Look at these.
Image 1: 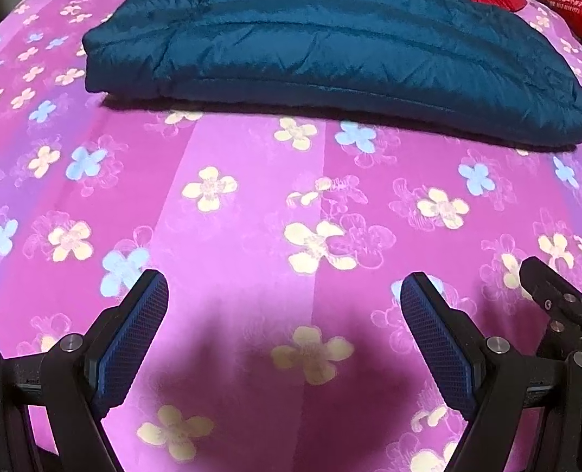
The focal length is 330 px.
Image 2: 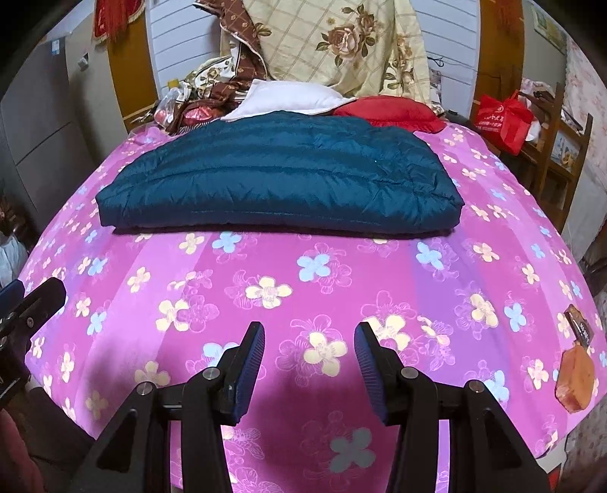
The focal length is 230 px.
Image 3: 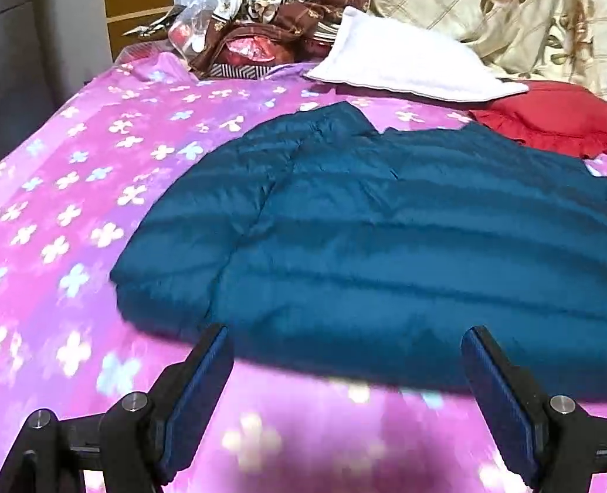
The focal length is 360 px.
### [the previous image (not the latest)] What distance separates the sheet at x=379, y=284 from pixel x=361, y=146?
19.0 centimeters

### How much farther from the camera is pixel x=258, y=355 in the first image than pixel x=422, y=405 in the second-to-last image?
12.9 centimeters

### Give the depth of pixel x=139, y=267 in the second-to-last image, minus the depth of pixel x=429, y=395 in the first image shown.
8.8 centimeters

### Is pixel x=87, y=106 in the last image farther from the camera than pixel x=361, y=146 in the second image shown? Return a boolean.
true

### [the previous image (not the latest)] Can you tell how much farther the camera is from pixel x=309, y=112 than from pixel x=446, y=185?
36.8 centimeters

